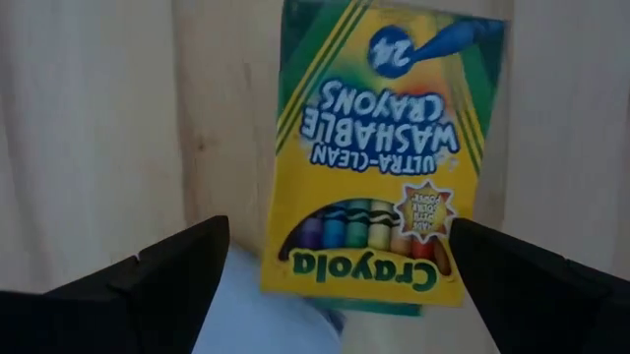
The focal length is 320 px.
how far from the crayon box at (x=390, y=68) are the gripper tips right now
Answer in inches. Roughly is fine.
approx 2 in

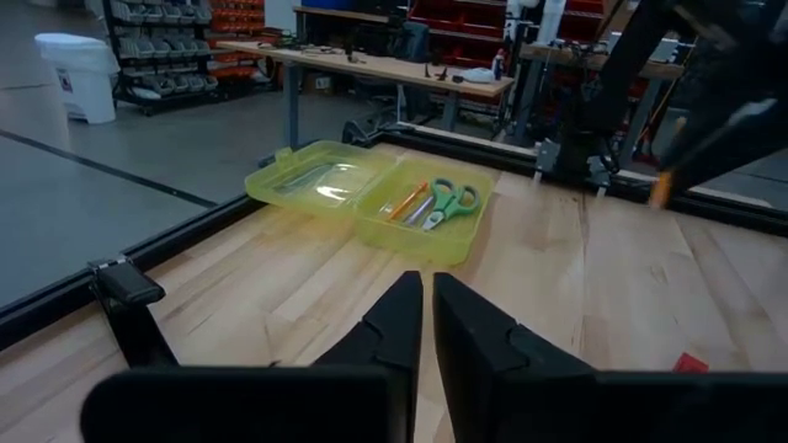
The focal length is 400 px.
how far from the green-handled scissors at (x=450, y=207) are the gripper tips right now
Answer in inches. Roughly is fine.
approx 17 in

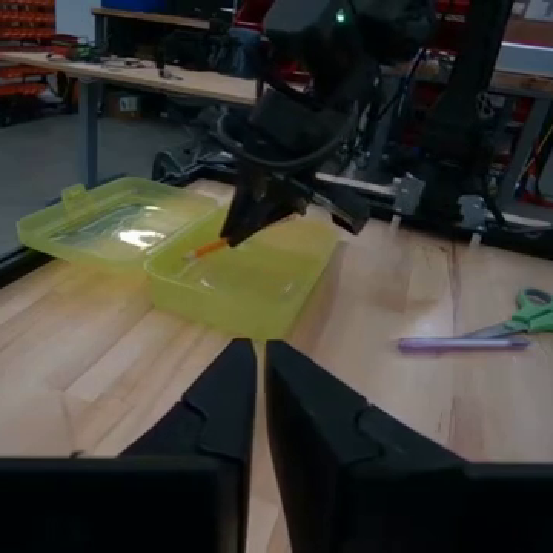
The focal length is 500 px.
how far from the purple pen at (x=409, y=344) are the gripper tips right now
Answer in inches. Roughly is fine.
approx 14 in

